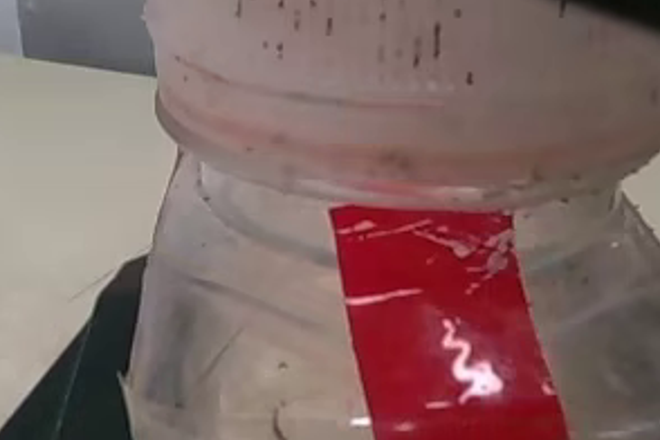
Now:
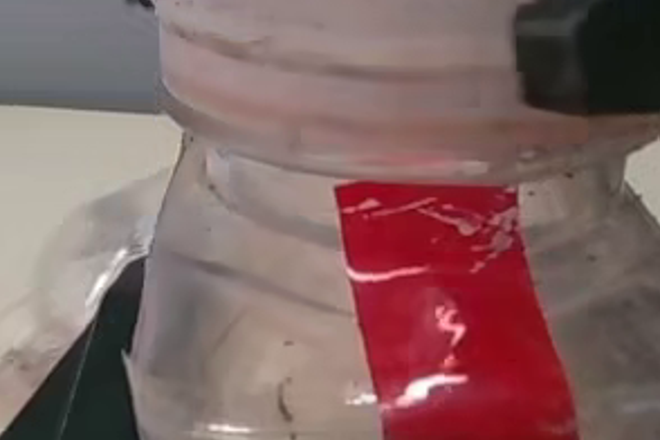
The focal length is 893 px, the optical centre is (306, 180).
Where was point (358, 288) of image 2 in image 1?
moved
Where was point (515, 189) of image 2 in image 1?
moved
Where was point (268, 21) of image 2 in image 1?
moved
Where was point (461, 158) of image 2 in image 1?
moved
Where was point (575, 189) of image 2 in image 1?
moved
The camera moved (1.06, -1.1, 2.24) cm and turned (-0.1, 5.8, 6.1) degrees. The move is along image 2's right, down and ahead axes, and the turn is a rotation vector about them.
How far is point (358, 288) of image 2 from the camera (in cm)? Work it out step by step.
In image 1: it moved, so can't triangulate
Depth ≈ 5.8 cm
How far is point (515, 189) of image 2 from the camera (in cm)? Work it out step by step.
In image 1: it moved, so can't triangulate
Depth ≈ 6.0 cm
